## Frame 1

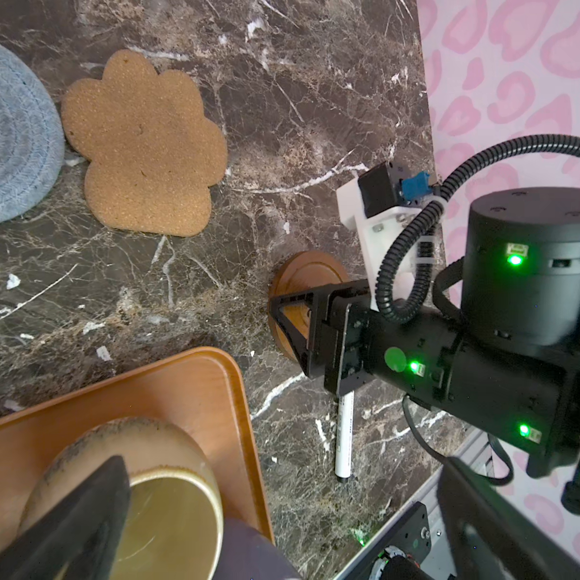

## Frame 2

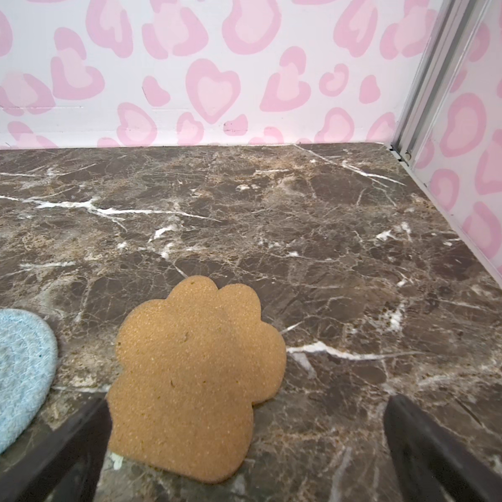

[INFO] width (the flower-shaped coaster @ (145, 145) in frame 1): 10.2 centimetres.
